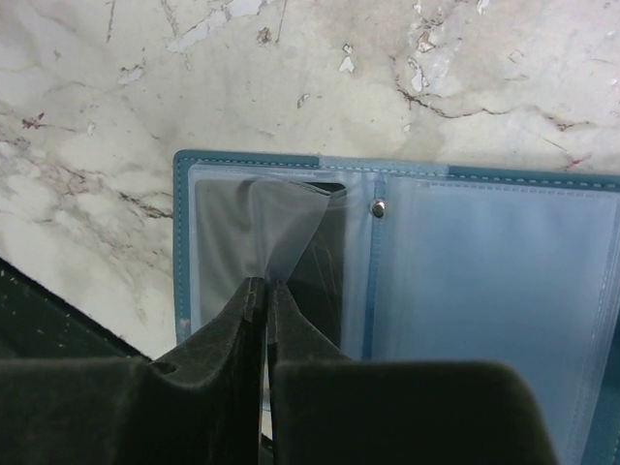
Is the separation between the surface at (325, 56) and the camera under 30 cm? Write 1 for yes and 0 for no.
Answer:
1
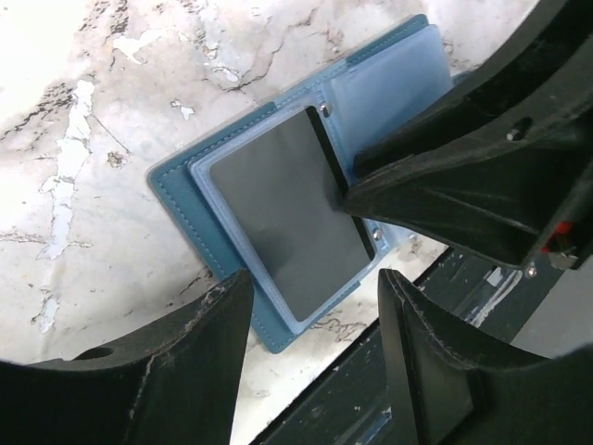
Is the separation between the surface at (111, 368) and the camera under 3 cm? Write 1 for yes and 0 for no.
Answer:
0
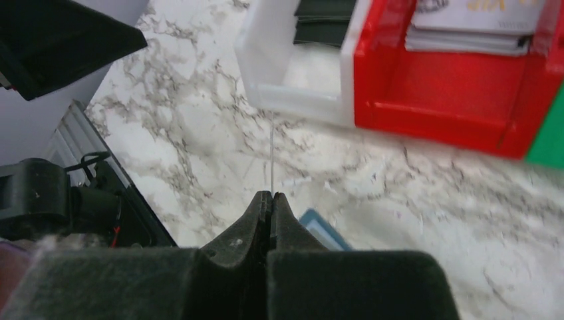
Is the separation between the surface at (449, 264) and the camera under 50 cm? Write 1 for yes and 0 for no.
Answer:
1
